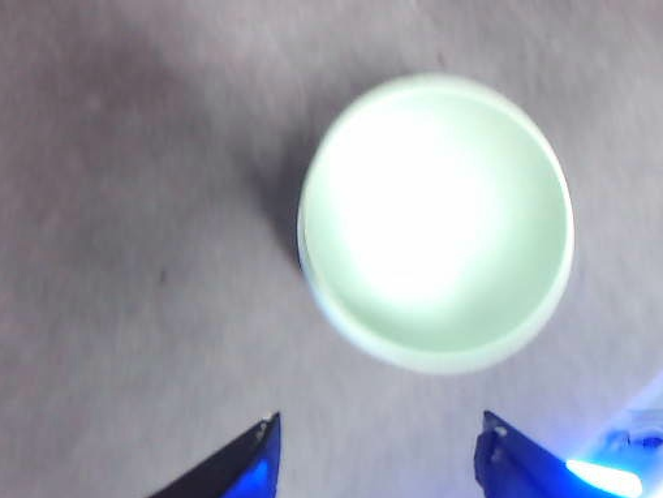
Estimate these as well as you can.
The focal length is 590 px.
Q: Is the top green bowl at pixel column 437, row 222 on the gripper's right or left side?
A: right
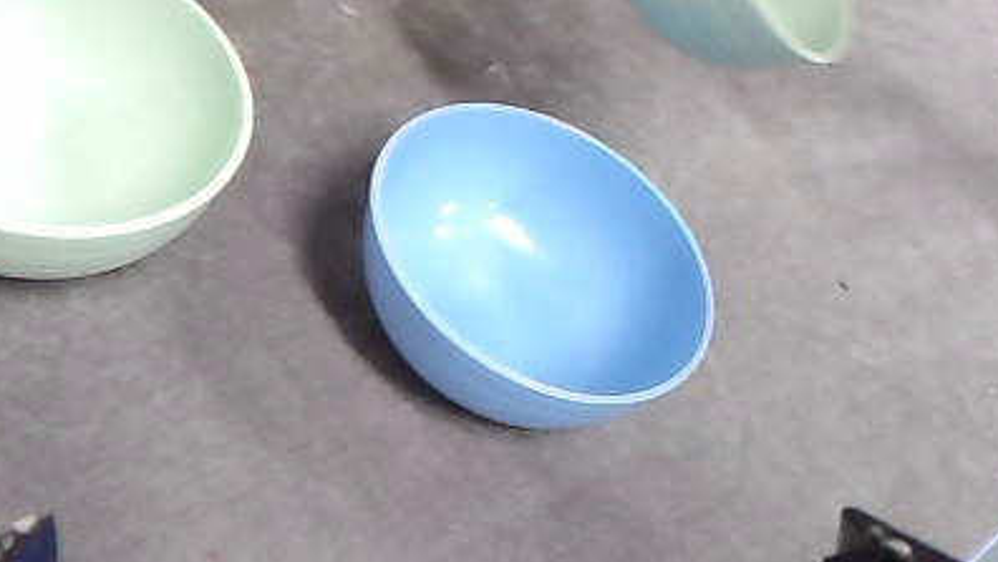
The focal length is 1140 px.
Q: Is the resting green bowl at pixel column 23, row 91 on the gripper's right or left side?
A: left
